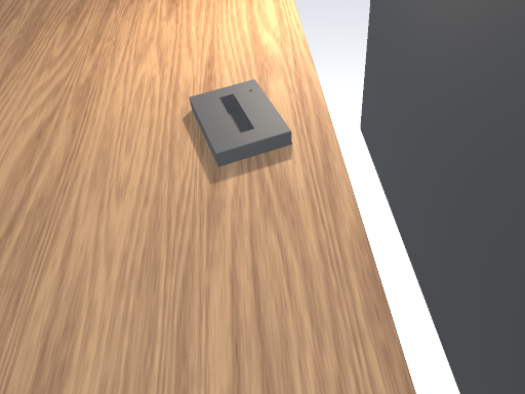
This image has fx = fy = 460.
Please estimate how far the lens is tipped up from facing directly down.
Roughly 45 deg
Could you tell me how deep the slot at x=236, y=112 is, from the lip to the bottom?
Roughly 28 mm
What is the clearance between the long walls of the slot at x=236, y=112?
Roughly 30 mm
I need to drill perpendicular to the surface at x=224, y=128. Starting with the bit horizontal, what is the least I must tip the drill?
Roughly 90 deg
